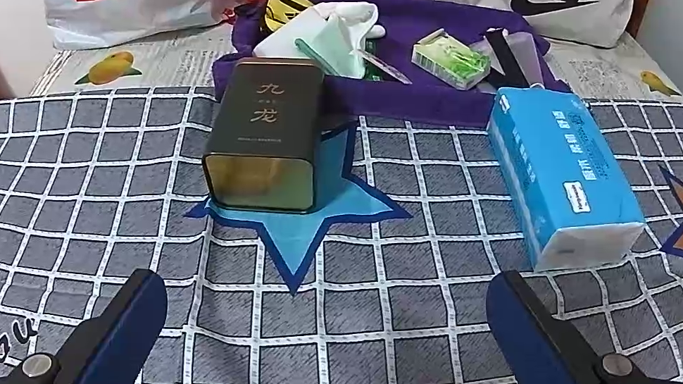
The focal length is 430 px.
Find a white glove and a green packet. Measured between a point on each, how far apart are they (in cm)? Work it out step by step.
White glove: at (352, 20), depth ≈ 43.7 cm
Green packet: at (450, 58), depth ≈ 43.7 cm
Gap in the image plane ≈ 11.2 cm
Depth gap = 43.7 − 43.7 = 0.0 cm
Straight-line distance = √(gap in the image plane² + depth gap²) = √(11.2² + 0.0²) = 11.2 cm
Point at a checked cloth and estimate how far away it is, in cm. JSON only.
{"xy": [368, 370], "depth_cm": 24.3}
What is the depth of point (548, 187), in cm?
27.8
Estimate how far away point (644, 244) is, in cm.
29.6
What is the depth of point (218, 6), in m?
0.53
